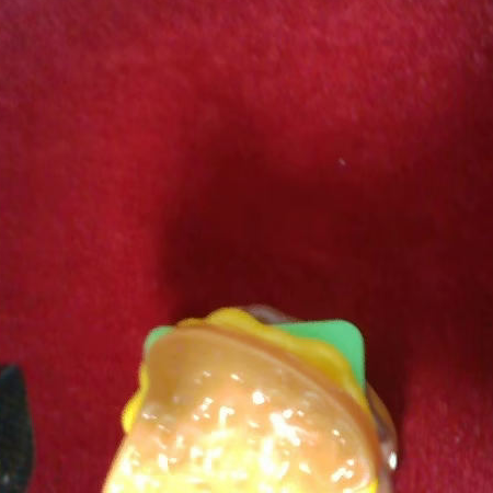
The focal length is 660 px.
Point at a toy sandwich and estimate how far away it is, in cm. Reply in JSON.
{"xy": [243, 405], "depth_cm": 12.9}
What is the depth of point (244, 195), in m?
0.162
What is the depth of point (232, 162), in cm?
16.2
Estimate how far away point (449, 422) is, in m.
0.146
